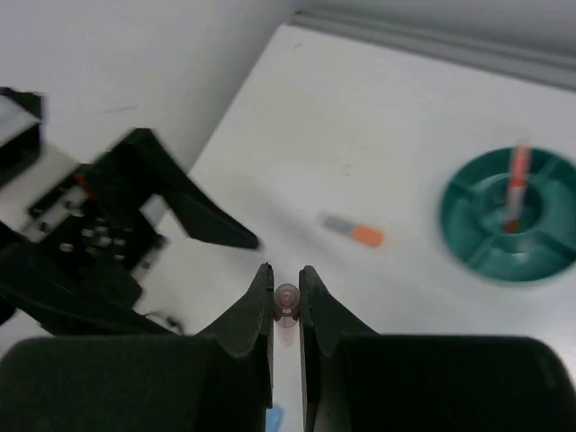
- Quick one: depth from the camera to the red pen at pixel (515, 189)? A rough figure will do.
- 14 inches
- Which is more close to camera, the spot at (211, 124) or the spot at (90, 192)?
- the spot at (90, 192)
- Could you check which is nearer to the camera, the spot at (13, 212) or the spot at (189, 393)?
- the spot at (189, 393)
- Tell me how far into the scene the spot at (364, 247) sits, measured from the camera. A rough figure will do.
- 21 inches
